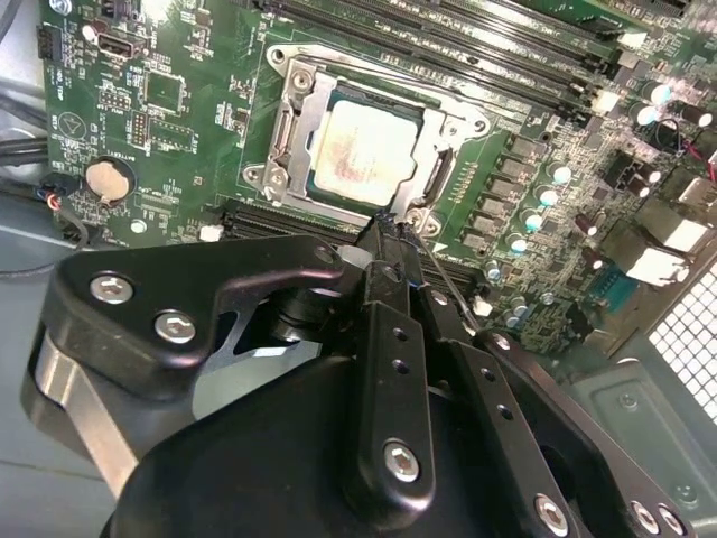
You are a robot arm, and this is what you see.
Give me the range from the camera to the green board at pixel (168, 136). 206 mm
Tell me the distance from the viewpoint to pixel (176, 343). 67 mm
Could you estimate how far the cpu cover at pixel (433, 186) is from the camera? 216 mm
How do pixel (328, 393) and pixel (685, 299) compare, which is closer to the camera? Pixel (328, 393)
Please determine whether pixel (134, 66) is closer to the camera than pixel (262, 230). Yes
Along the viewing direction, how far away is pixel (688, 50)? 185 mm
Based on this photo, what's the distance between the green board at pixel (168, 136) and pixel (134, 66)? 31 mm
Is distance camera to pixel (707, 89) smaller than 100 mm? No
